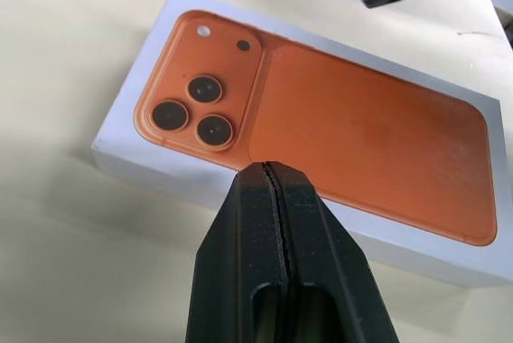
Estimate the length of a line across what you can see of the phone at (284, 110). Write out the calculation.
Real span ~ 15.1 cm
Edges: (154, 69), (491, 177)
Span in pixels = sqrt((491 - 154)**2 + (177 - 69)**2) = 354 px
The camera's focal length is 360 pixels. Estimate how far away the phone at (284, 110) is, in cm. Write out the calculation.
Distance from the camera = focal length * real span / span in pixels = 360 * 15.1 / 354 = 15.4 cm
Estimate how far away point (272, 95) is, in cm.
15.4
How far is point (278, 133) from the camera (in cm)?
14.5
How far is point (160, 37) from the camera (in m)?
0.157
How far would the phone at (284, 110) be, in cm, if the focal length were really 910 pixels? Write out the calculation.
Distance from the camera = focal length * real span / span in pixels = 910 * 15.1 / 354 = 38.8 cm
